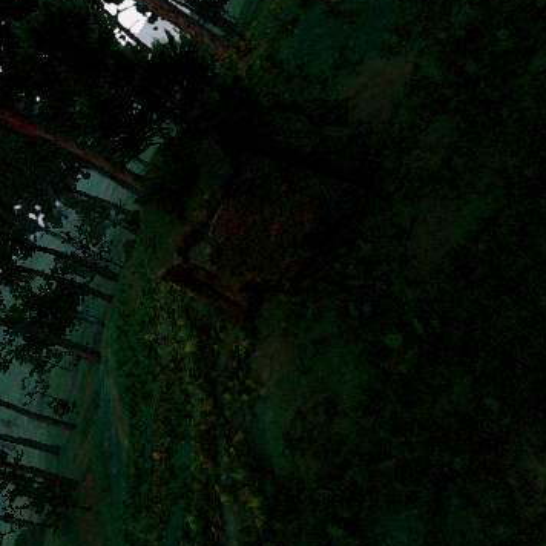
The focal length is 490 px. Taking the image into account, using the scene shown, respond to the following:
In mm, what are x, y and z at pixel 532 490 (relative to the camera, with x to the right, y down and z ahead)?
(2410, 1954, 4864)

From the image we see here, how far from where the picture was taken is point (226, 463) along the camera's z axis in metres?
10.00

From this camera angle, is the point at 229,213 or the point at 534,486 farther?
the point at 229,213

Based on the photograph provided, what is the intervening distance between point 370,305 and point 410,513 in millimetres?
2898

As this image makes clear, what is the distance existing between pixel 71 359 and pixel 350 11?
77.6m

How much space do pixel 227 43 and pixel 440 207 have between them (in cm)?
1521

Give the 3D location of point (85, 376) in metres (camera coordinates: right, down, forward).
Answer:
(-24.19, 12.72, 66.70)

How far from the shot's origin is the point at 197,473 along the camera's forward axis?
517 inches

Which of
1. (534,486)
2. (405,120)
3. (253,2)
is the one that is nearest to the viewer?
(534,486)

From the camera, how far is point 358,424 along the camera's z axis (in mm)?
6578

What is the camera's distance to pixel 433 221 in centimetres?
795

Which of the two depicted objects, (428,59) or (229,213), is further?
(428,59)

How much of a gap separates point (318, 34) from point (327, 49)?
1.09 m

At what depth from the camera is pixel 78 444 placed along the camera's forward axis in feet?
171

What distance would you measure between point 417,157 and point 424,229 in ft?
6.19

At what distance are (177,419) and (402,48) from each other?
19.8 m

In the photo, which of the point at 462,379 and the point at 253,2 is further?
the point at 253,2

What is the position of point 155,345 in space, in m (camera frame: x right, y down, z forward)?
(-7.45, 4.36, 32.56)

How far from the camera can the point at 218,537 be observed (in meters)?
10.7

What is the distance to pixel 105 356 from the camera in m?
40.1

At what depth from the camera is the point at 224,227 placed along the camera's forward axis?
27.1 feet

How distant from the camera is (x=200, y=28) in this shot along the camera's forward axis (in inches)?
756

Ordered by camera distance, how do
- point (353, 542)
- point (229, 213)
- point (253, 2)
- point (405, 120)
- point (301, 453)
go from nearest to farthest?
point (353, 542)
point (301, 453)
point (229, 213)
point (405, 120)
point (253, 2)
